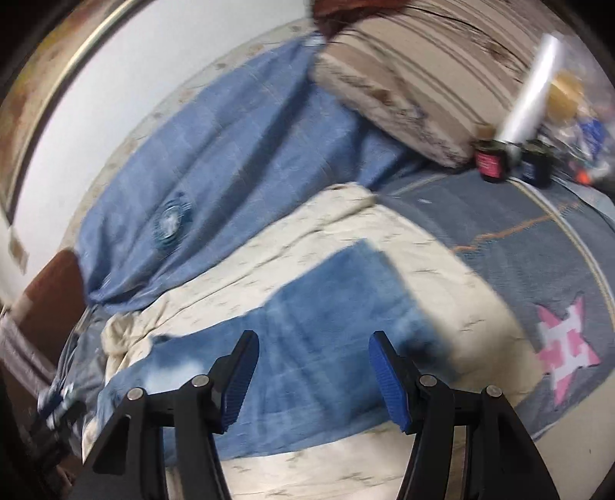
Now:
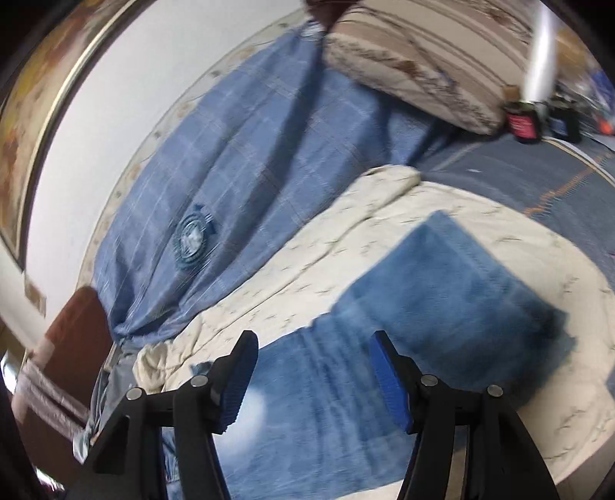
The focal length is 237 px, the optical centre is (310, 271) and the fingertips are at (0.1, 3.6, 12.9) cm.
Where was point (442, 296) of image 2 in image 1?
[349, 311]
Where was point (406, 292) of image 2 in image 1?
[323, 302]
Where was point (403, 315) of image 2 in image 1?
[315, 321]
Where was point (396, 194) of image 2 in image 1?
[347, 212]
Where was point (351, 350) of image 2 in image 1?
[268, 341]
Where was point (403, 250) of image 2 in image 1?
[326, 267]
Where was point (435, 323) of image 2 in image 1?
[338, 332]
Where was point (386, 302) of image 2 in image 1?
[307, 308]
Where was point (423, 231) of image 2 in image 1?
[347, 254]
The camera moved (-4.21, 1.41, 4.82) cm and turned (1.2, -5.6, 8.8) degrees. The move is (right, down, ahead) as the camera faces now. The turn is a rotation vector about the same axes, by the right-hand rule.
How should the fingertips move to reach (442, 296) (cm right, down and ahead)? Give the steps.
Same point in image 1: (349, 311)
Lens distortion: too large to triangulate
Estimated depth ≈ 16.4 cm
Right of the camera ≈ 10.3 cm
Down from the camera ≈ 1.9 cm
Offset = (right, down, depth) - fingertips = (10.3, 1.9, 16.4) - (0.1, 3.6, 12.9) = (10.2, -1.7, 3.5) cm
Between the fingers? no
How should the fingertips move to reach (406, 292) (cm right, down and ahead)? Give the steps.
Same point in image 1: (323, 302)
Lens distortion: too large to triangulate
Estimated depth ≈ 18.5 cm
Right of the camera ≈ 8.0 cm
Down from the camera ≈ 1.7 cm
Offset = (right, down, depth) - fingertips = (8.0, 1.7, 18.5) - (0.1, 3.6, 12.9) = (7.9, -1.9, 5.6) cm
Between the fingers? no
